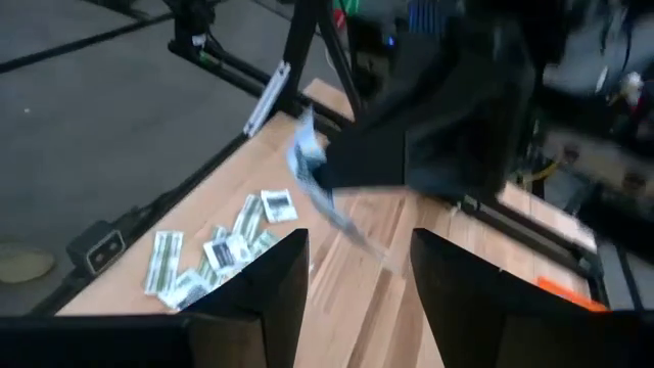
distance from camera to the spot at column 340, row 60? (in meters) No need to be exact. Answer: The camera is 0.58 m from the spot at column 340, row 60.
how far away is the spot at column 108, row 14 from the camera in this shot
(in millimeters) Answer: Roughly 2214 mm from the viewpoint.
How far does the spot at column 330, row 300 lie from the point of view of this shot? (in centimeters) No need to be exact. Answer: The depth is 46 cm.
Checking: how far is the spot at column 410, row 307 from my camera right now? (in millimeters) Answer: Close to 498 mm.
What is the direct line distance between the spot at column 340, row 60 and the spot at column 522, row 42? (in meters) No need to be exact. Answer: ~0.47 m
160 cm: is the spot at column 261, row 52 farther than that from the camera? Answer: Yes
